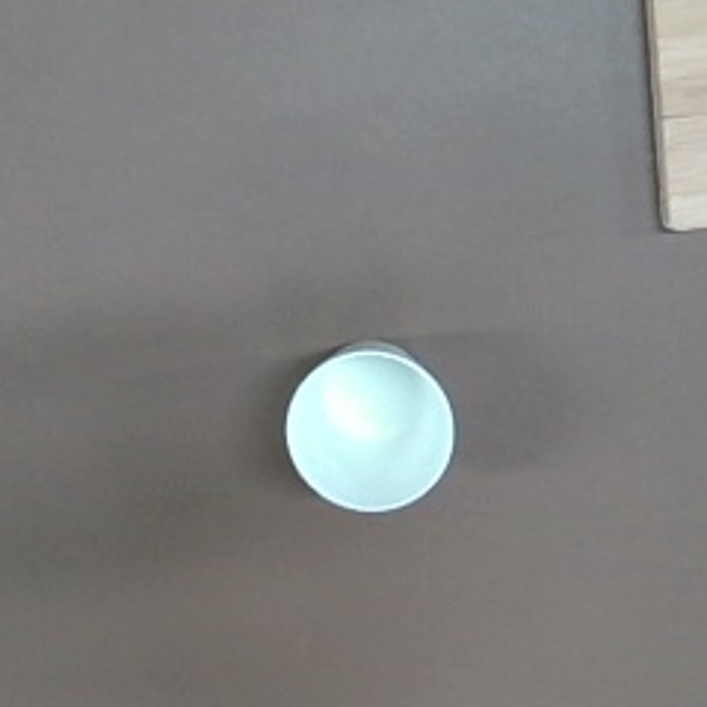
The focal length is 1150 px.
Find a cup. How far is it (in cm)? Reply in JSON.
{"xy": [368, 421], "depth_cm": 57.8}
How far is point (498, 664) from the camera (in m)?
0.634
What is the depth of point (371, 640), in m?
0.634
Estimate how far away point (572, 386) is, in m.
0.599
